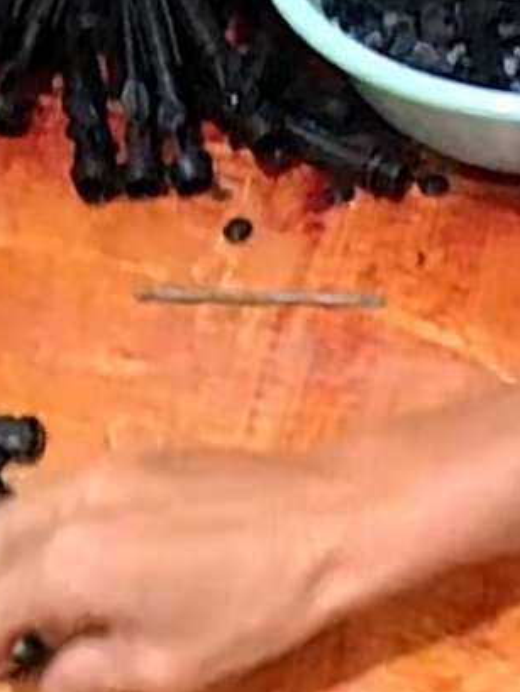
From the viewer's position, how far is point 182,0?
0.63 metres

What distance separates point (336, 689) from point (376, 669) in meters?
0.02

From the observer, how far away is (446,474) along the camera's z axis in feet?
1.29

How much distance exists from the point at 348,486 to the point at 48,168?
0.969 ft

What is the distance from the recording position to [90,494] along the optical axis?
1.324 ft

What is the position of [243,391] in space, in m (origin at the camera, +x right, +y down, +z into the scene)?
(-0.007, 0.019, 0.531)

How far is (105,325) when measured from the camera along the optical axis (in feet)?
1.86

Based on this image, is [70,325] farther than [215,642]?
Yes

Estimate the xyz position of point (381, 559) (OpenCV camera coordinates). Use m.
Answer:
(0.040, 0.067, 0.392)

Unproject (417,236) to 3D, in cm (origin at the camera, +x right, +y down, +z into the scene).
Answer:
(7.6, -5.3, 56.4)

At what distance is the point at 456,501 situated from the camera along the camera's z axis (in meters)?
0.39

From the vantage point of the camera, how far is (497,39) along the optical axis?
0.58 m

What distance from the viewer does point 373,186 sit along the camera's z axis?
58.4cm

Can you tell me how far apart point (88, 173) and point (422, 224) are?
171 mm

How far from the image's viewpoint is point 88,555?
386mm

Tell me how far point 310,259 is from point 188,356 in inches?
2.97

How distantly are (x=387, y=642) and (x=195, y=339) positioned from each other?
163 millimetres

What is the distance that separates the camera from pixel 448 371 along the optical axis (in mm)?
523

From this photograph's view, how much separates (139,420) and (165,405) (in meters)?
0.01
